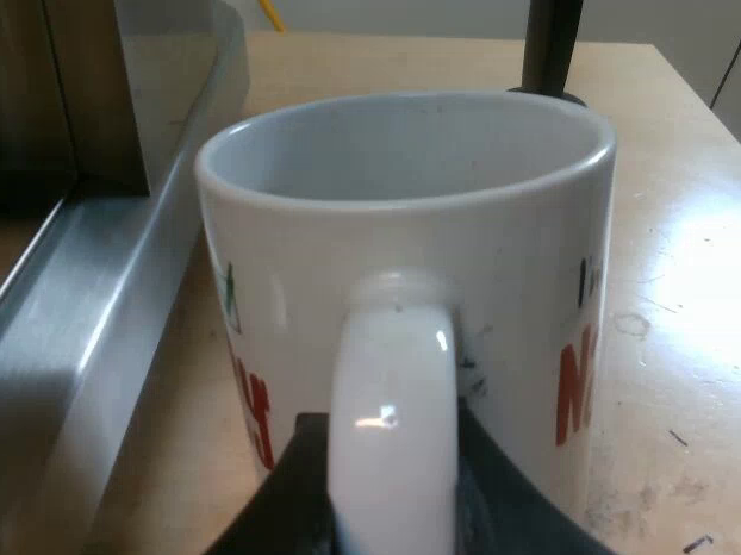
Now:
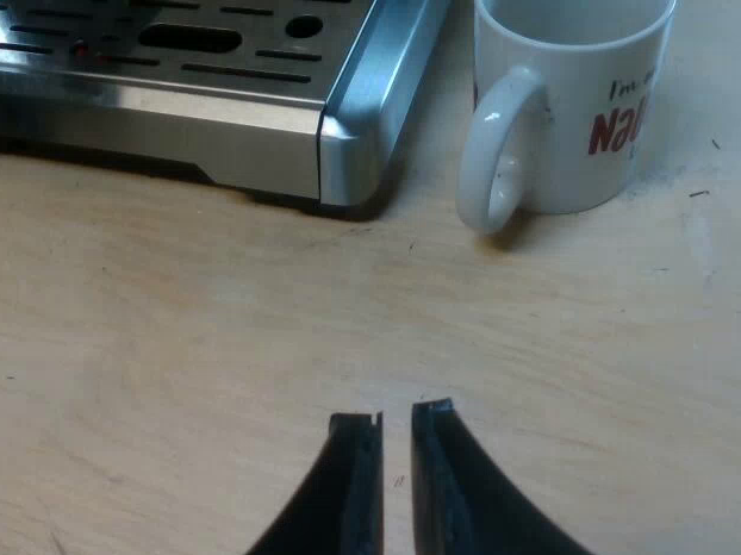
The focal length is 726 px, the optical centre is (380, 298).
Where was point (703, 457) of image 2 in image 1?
out of view
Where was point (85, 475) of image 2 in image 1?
out of view
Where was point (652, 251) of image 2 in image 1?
out of view
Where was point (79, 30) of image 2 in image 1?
out of view
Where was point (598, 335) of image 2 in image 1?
out of view
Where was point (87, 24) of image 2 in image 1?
out of view
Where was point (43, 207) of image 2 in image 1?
out of view
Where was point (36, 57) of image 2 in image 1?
out of view
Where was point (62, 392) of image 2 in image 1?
out of view
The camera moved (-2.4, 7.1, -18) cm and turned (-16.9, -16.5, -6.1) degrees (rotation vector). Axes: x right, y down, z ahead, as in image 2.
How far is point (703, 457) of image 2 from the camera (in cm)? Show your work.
In image 1: out of view, so can't triangulate
Depth by eye ≈ 27.7 cm
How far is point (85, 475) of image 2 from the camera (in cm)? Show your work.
In image 1: out of view, so can't triangulate
Depth by eye ≈ 29.3 cm
